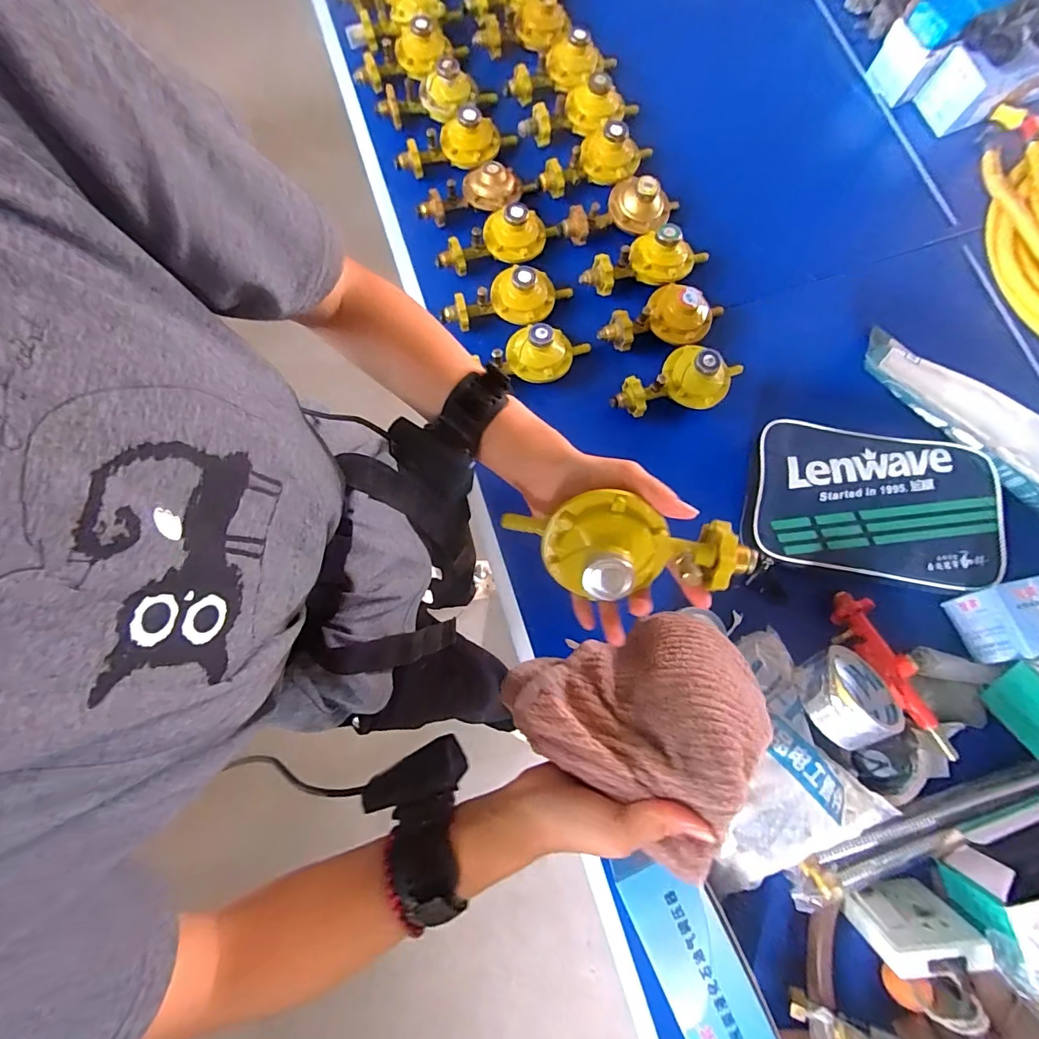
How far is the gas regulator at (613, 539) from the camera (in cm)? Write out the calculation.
Edges: (501, 518), (757, 559)
Physical span ≈ 17.4 cm
Span in pixels = √((757 − 501)² + (559 − 518)²) = 259 px
Focal length ≈ 490 px
Depth = focal length × physical span ÷ span in pixels = 490 × 17.4 ÷ 259 = 32.9 cm
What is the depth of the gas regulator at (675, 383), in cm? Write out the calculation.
Edges: (621, 385), (742, 372)
Physical span ≈ 15.2 cm
Span in pixels = √((742 − 621)² + (385 − 372)²) = 122 px
Depth = focal length × physical span ÷ span in pixels = 490 × 15.2 ÷ 122 = 61.0 cm
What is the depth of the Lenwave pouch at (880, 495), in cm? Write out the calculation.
Edges: (753, 485), (1005, 522)
Physical span ≈ 30.3 cm
Span in pixels = √((1005 − 753)² + (522 − 485)²) = 255 px
Depth = focal length × physical span ÷ span in pixels = 490 × 30.3 ÷ 255 = 58.2 cm
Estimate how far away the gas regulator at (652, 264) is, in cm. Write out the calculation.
Edges: (581, 284), (685, 239)
Physical span ≈ 15.0 cm
Span in pixels = √((685 − 581)² + (284 − 239)²) = 113 px
Depth = focal length × physical span ÷ span in pixels = 490 × 15.0 ÷ 113 = 65.0 cm
